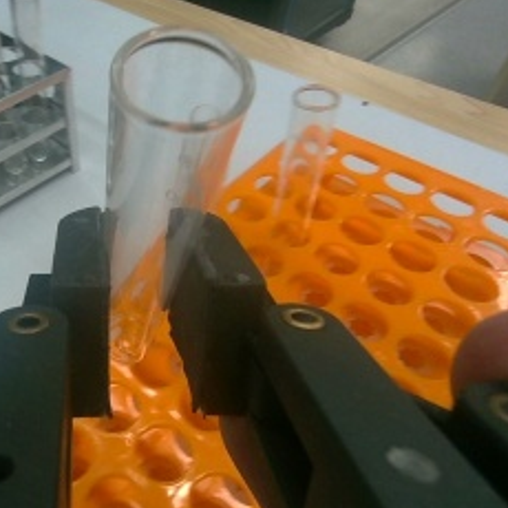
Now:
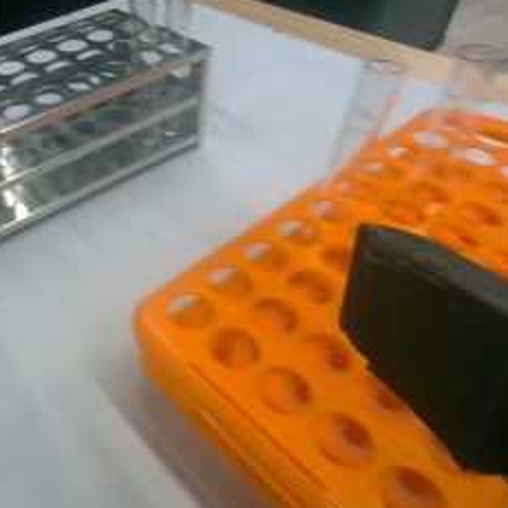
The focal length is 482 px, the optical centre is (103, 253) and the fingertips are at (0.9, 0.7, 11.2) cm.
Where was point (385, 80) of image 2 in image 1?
[205, 135]
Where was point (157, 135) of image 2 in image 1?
[26, 162]
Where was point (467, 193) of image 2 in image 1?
[327, 229]
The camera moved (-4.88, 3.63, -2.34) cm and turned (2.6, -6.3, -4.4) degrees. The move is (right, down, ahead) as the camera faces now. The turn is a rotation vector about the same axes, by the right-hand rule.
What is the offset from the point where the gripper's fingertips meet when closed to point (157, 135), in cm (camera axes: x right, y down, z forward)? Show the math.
Match in image 1: (26, 162)
Lens distortion: small
With the camera's turn undone = (26, 162) rotated by (-2.6, 6.3, 4.4) degrees = (86, 182)
Parallax in x = 86 - 157 = -71 px
Pixels from centre = 86 - 103 = -17 px
Depth = (focal length * move right - pixels from centre * move ahead) / parallax = (482 * (-4.88) - (-17) * (-2.34)) / (-71) = (-2352.16 - 39.78) / (-71) = -2391.94 / (-71) = 33.7 cm
Right of the camera = (x - centre x) * depth / focal length = (157 - 103) * 33.7 / 482 = 3.8 cm
Down from the camera = (y - centre y) * depth / focal length = (135 - 253) * 33.7 / 482 = -8.3 cm
From the fingertips = (right, down, depth) - fingertips = (3.8, -8.3, 33.7) - (0.9, 0.7, 11.2) = (2.9, -9.0, 22.5) cm
Is that point where the fingertips would close? no
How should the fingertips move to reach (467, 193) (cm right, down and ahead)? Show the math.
Match in image 1: (327, 229)
Lens distortion: small
With the camera's turn undone = (327, 229) rotated by (-2.6, 6.3, 4.4) degrees = (395, 271)
Parallax in y = 271 - 193 = 78 px
Pixels from centre = 271 - 253 = 18 px
Depth = (focal length * move down - pixels from centre * move ahead) / parallax = (482 * 3.63 - 18 * (-2.34)) / 78 = (1749.66 - (-42.12)) / 78 = 1791.78 / 78 = 23.0 cm
Right of the camera ~ 17.6 cm
Down from the camera ~ -2.9 cm
From the fingertips = (right, down, depth) - fingertips = (17.6, -2.9, 23.0) - (0.9, 0.7, 11.2) = (16.7, -3.6, 11.8) cm
Is that point where the fingertips would close? no
